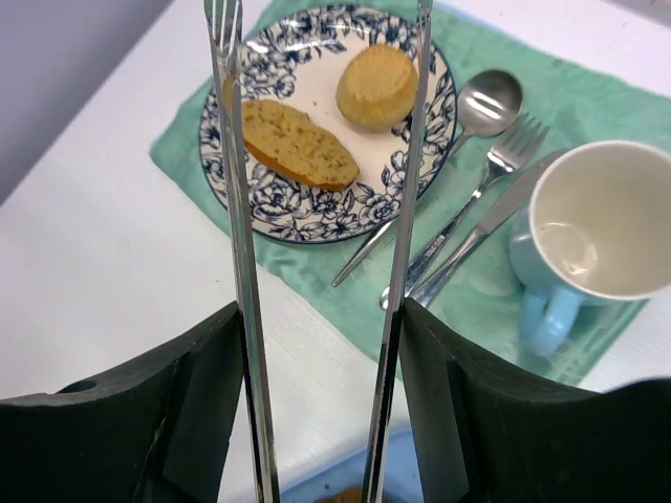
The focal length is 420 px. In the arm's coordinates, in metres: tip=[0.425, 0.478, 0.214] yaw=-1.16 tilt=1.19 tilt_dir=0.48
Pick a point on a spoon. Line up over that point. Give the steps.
Spoon: at (488, 101)
Where the gripper would land: (374, 349)
Gap right in the image ≈ 0.099 m
Gap up in the image ≈ 0.182 m
Image right, in the arm's axes = (cos(yaw), sin(yaw)) = (cos(-1.16), sin(-1.16)) = (0.399, -0.917)
Image up, in the arm's axes = (-sin(yaw), cos(yaw)) = (0.917, 0.399)
Move = gap right · image right + gap up · image up = 0.099 · (0.399, -0.917) + 0.182 · (0.917, 0.399) = (0.206, -0.018) m
New position = tip + move = (0.425, 0.478) + (0.206, -0.018) = (0.631, 0.460) m
Distance to move = √(0.206² + (-0.018)²) = 0.207 m
Lined up before moving (within 0.02 m)? 0.207 ≥ 0.02, so no
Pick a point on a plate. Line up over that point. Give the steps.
Plate: at (306, 224)
Where the gripper would land: (374, 349)
Gap right in the image ≈ -0.049 m
Gap up in the image ≈ 0.096 m
Image right, in the arm's axes = (cos(yaw), sin(yaw)) = (cos(-1.16), sin(-1.16)) = (0.399, -0.917)
Image up, in the arm's axes = (-sin(yaw), cos(yaw)) = (0.917, 0.399)
Move = gap right · image right + gap up · image up = -0.049 · (0.399, -0.917) + 0.096 · (0.917, 0.399) = (0.068, 0.083) m
New position = tip + move = (0.425, 0.478) + (0.068, 0.083) = (0.493, 0.561) m
Distance to move = √(0.068² + 0.083²) = 0.107 m
Lined up before moving (within 0.02 m)? 0.107 ≥ 0.02, so no
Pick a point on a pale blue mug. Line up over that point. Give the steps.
Pale blue mug: at (594, 222)
Where the gripper would land: (374, 349)
Gap right in the image ≈ 0.153 m
Gap up in the image ≈ 0.074 m
Image right, in the arm's axes = (cos(yaw), sin(yaw)) = (cos(-1.16), sin(-1.16)) = (0.399, -0.917)
Image up, in the arm's axes = (-sin(yaw), cos(yaw)) = (0.917, 0.399)
Move = gap right · image right + gap up · image up = 0.153 · (0.399, -0.917) + 0.074 · (0.917, 0.399) = (0.129, -0.111) m
New position = tip + move = (0.425, 0.478) + (0.129, -0.111) = (0.554, 0.367) m
Distance to move = √(0.129² + (-0.111)²) = 0.170 m
Lined up before moving (within 0.02 m)? 0.170 ≥ 0.02, so no
